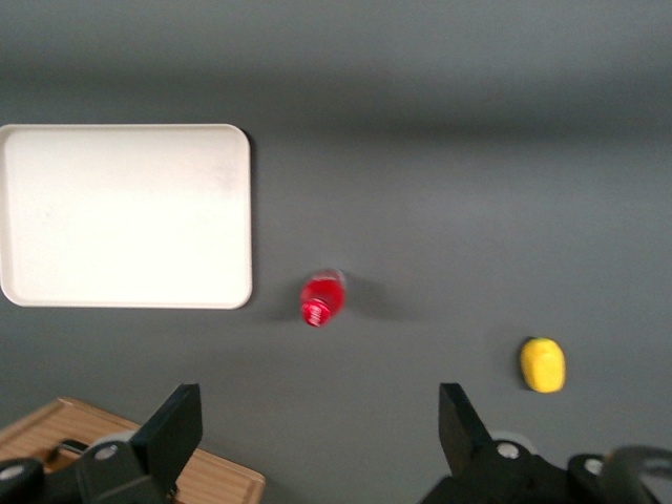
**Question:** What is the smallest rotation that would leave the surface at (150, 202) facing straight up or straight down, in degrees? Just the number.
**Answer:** 0

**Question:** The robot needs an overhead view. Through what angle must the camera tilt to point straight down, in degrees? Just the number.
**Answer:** 5

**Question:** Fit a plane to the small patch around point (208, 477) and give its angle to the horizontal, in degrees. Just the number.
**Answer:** 87

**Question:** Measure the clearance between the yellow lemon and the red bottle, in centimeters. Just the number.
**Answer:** 27.4

